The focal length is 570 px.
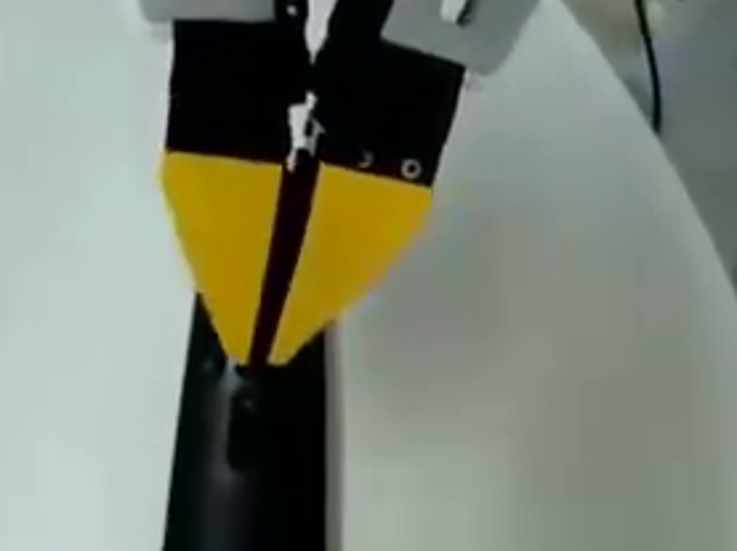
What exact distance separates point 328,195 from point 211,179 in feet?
0.067

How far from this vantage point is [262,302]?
0.111 meters

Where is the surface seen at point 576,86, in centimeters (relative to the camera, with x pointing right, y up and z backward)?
(11.9, 10.3, -28.9)

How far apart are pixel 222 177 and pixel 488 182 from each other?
0.154 m

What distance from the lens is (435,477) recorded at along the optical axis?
14.7cm

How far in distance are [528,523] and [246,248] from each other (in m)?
0.107

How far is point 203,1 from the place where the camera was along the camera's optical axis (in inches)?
3.08

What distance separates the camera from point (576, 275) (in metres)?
0.199

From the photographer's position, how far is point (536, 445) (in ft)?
0.513

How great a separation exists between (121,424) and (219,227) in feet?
0.263

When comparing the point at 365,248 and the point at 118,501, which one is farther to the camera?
the point at 118,501

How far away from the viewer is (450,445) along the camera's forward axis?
0.504 ft

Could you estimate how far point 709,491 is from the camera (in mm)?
152

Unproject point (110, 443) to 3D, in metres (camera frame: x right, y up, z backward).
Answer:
(-0.070, -0.047, -0.139)

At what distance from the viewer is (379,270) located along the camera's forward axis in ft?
0.354

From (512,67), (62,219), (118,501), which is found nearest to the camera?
(118,501)

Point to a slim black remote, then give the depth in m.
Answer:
(240, 501), 0.125 m

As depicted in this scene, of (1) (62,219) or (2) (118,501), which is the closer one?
(2) (118,501)
